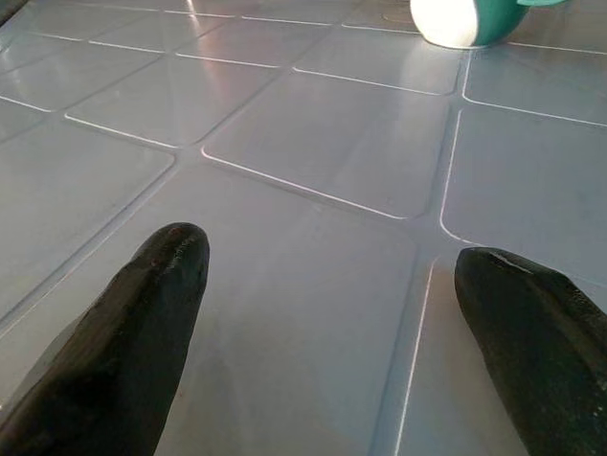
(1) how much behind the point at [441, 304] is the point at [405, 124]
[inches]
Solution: 2.9 inches.
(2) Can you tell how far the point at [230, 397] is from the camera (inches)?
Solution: 3.4 inches.
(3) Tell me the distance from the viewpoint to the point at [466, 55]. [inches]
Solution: 9.2 inches.
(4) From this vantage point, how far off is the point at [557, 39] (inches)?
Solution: 9.6 inches.
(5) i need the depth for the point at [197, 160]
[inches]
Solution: 6.5 inches.
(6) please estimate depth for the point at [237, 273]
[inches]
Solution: 4.5 inches.
